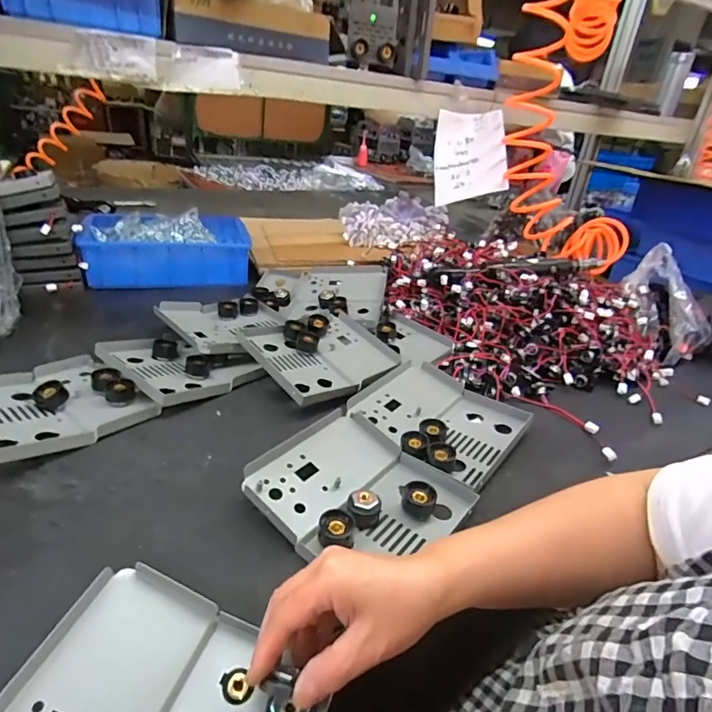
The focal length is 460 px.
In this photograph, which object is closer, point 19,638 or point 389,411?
point 19,638

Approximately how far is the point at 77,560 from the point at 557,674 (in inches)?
13.13

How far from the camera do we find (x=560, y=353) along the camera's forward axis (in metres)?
0.692

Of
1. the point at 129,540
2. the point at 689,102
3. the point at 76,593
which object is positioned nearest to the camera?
the point at 76,593

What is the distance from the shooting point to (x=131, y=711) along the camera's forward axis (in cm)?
27.2

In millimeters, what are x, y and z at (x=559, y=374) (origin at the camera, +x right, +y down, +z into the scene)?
(299, 27, 685)

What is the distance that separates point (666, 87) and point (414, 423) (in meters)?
1.781

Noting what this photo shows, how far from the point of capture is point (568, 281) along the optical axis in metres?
0.853

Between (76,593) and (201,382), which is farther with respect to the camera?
(201,382)

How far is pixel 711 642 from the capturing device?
0.568ft

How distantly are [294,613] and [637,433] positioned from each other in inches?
21.01

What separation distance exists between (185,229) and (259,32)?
35.9cm

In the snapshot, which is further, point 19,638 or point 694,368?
point 694,368

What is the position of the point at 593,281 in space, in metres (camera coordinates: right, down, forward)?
(0.434, -0.137, 0.850)

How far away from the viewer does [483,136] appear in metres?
0.995

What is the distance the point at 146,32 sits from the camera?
694 millimetres

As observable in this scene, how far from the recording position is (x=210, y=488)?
43.4cm

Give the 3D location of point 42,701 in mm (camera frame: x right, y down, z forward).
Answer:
(-178, 195, 263)

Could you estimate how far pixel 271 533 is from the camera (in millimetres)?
395

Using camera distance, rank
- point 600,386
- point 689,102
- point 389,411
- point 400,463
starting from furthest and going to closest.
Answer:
1. point 689,102
2. point 600,386
3. point 389,411
4. point 400,463

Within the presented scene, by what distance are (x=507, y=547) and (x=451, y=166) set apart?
2.806 ft

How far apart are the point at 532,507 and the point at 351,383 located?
0.298 metres

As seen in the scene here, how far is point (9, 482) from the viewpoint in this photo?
42.0 centimetres
